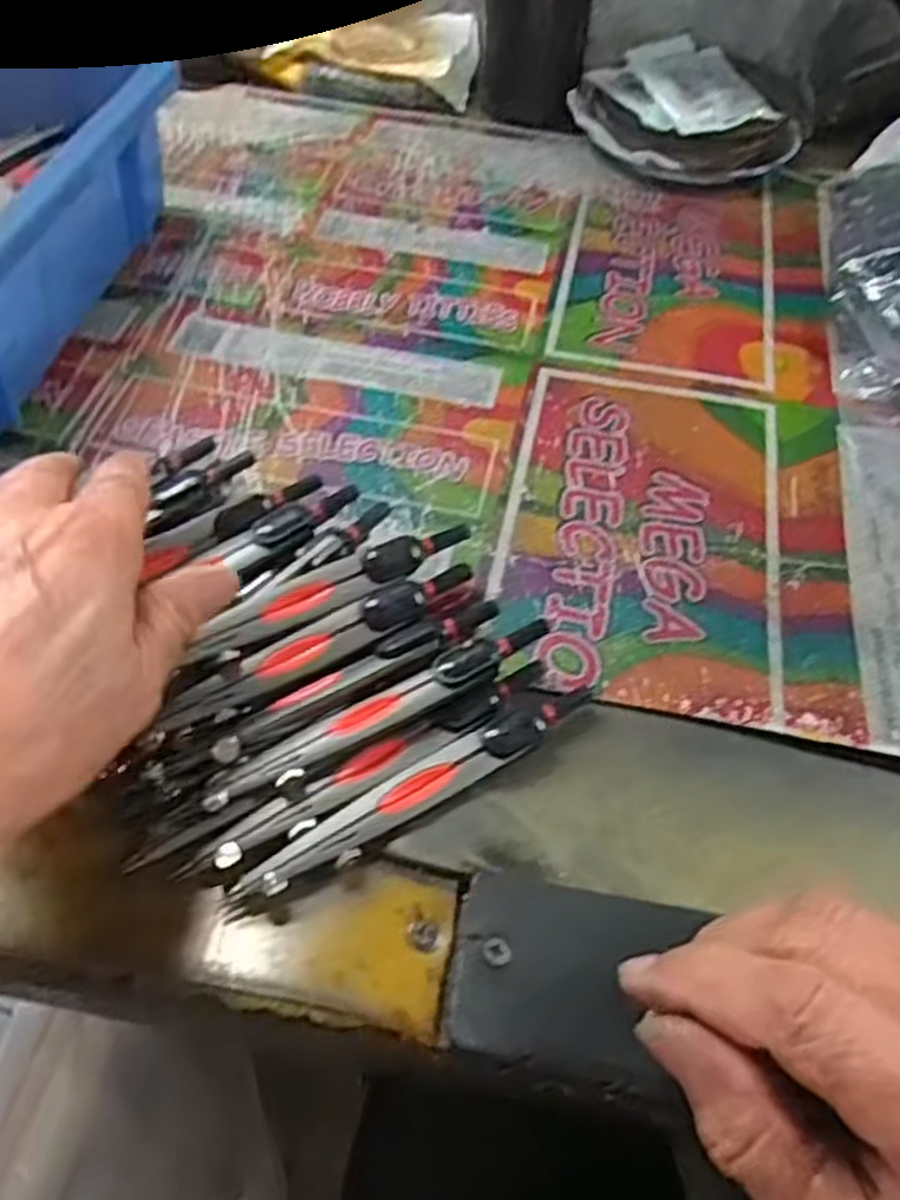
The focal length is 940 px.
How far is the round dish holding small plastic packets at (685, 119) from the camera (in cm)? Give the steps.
Opposite edges: (573, 122), (799, 122)
Actual span ≈ 13.7 cm
Apparent span = 799 - 573 = 226 px
Depth = focal length × actual span / apparent span = 940 × 13.7 / 226 = 57.0 cm
